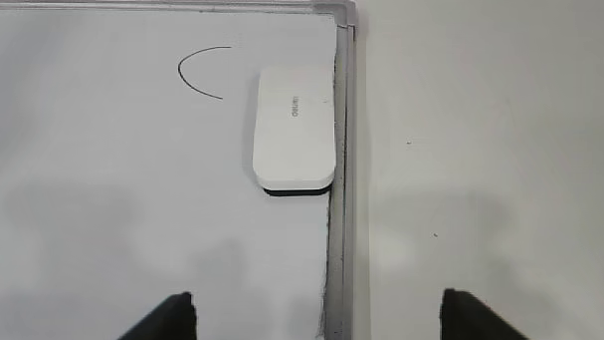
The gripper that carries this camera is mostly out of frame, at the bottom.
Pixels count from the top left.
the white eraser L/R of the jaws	left
